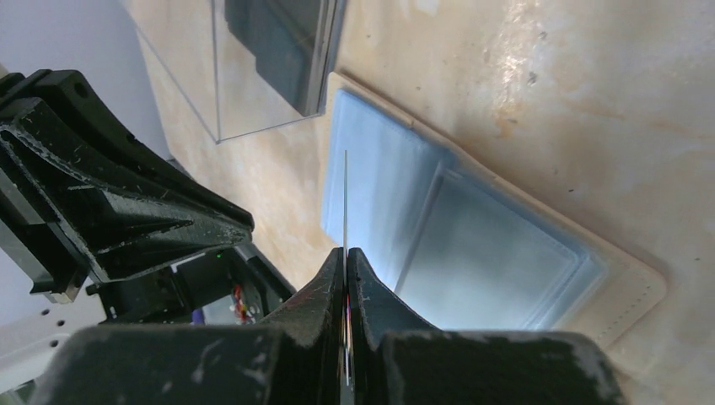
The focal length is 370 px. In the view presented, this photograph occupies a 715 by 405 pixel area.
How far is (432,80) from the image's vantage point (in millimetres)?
143

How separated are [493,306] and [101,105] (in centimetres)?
21.5

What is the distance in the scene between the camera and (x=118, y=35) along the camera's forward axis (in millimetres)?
557

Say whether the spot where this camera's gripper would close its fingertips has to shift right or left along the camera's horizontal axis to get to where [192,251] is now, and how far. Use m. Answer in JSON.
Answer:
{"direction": "left", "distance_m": 0.093}

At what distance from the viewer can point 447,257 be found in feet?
0.541

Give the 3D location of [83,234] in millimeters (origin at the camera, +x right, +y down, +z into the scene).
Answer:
(-137, 15, 181)

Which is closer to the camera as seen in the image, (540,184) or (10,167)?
(540,184)

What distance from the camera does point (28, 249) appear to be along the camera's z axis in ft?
0.550

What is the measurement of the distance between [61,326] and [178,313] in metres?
0.108

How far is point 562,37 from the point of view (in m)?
0.103

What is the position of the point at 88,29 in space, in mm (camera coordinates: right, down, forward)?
(-399, -260, 535)

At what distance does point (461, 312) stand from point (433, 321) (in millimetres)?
23

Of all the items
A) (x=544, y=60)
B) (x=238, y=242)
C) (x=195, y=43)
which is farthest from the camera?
(x=195, y=43)

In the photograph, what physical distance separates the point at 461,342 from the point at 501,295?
12.7 centimetres

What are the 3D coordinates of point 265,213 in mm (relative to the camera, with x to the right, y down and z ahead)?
(-87, 8, 342)

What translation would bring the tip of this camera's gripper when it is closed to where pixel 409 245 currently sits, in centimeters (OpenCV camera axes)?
(2.9, 0.0, 3.0)

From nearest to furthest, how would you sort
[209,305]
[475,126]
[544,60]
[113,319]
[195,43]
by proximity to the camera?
[544,60] → [475,126] → [195,43] → [113,319] → [209,305]

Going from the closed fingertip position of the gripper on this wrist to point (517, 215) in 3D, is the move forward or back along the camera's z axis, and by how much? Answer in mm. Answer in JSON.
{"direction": "back", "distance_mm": 19}

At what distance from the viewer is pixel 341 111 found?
0.598ft

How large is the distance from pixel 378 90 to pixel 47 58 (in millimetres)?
604

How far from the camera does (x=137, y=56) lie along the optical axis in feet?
1.913

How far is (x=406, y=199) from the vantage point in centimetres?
17.1

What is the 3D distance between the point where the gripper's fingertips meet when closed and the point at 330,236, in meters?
0.083

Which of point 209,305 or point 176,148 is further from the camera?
point 176,148

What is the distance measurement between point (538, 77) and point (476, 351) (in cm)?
10.5

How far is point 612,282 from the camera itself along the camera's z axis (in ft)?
0.372

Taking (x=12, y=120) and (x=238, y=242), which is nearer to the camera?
(x=12, y=120)
